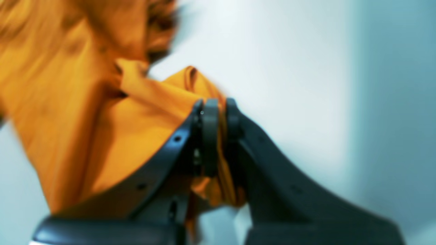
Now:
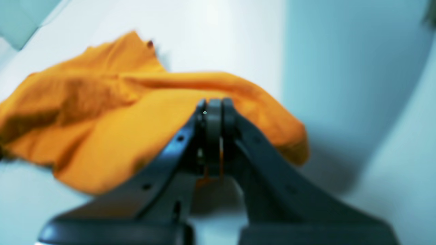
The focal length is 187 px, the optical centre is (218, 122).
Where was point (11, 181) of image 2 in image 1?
out of view
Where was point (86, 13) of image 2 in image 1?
out of view
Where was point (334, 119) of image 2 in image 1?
out of view
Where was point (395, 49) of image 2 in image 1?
out of view
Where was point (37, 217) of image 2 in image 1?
[4, 222]
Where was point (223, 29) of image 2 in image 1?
out of view
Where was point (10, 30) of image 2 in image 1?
out of view
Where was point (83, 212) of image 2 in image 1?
on the gripper
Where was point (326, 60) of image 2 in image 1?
[424, 23]
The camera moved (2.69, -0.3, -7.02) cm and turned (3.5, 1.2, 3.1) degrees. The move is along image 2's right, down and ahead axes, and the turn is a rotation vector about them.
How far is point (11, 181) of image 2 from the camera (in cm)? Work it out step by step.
Same point in image 1: out of view, so can't triangulate
Depth ≈ 27.2 cm
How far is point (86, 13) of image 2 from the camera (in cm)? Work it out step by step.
Same point in image 1: out of view, so can't triangulate
Depth ≈ 44.5 cm
